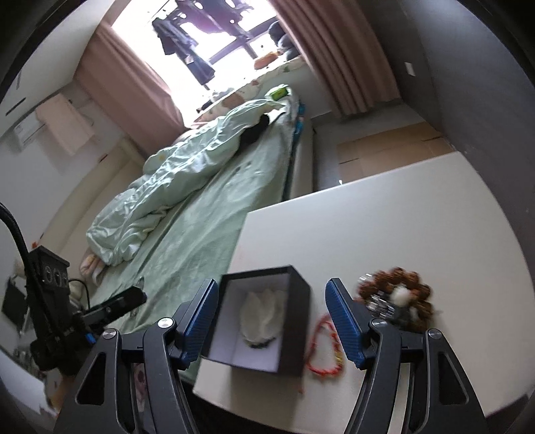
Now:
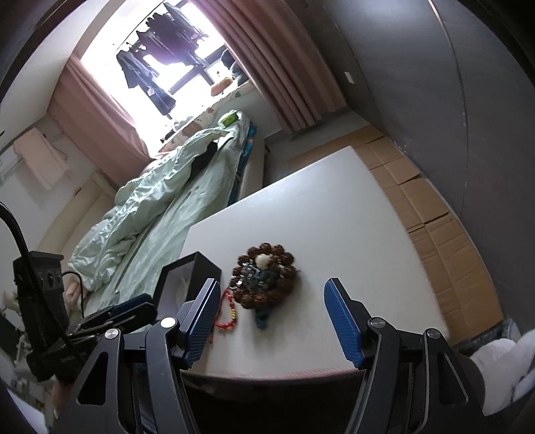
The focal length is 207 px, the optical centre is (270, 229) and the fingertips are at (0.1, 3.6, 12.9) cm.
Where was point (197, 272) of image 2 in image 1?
[292, 295]
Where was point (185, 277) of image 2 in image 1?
[256, 292]
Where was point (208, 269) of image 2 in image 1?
[300, 289]
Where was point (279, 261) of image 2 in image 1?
[418, 297]
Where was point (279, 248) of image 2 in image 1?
[415, 278]
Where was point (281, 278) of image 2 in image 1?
[418, 320]
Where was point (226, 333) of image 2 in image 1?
[326, 381]
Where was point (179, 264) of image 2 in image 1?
[251, 275]
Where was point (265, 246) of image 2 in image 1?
[399, 273]
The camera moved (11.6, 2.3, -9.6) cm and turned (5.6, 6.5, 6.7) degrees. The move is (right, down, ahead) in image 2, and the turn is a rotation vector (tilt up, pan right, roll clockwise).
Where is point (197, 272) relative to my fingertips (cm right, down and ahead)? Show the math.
In image 1: (292, 295)
Lens distortion: small
With the camera's turn undone = (292, 295) rotated by (-5.6, -6.5, -6.7) degrees = (278, 316)
Disparity in x = 278 − 197 = 81 px
Pixels from centre = 278 − 270 = 8 px
Depth = (focal length × move right − pixels from centre × move ahead) ÷ disparity = (207 × 11.6 − 8 × (-9.6)) ÷ 81 = (2401.2 − (-76.8)) ÷ 81 = 2478 ÷ 81 = 30.6 cm
Right of the camera ≈ -11.5 cm
Down from the camera ≈ 6.8 cm
Offset = (right, down, depth) − fingertips = (-11.5, 6.8, 30.6) − (0.1, 3.6, 12.9) = (-11.6, 3.2, 17.7) cm
Would the fingertips close on that exact spot? no
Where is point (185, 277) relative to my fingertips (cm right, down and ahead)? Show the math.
In image 1: (256, 292)
Lens distortion: too large to triangulate
Depth by eye ≈ 33.1 cm
Right of the camera ≈ -14.7 cm
Down from the camera ≈ 8.4 cm
Offset = (right, down, depth) − fingertips = (-14.7, 8.4, 33.1) − (0.1, 3.6, 12.9) = (-14.8, 4.8, 20.2) cm
Would the fingertips close on that exact spot? no
